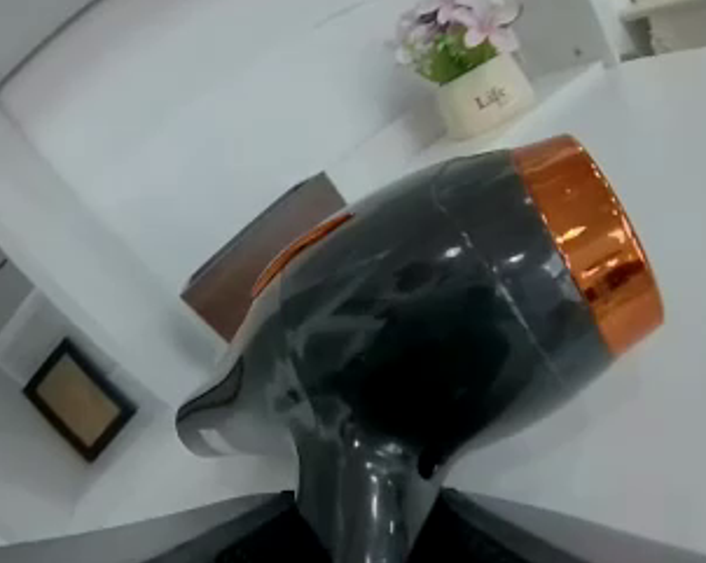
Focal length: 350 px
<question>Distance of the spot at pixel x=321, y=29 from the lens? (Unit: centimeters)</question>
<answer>approx. 50.7cm</answer>
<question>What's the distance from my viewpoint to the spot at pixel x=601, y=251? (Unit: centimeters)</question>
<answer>approx. 7.5cm</answer>
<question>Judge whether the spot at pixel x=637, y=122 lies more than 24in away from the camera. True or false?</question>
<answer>false</answer>
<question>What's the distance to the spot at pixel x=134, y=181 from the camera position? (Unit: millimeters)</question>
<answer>approx. 460mm</answer>
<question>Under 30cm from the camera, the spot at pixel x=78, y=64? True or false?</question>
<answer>false</answer>
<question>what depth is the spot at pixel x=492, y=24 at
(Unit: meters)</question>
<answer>approx. 0.338m</answer>
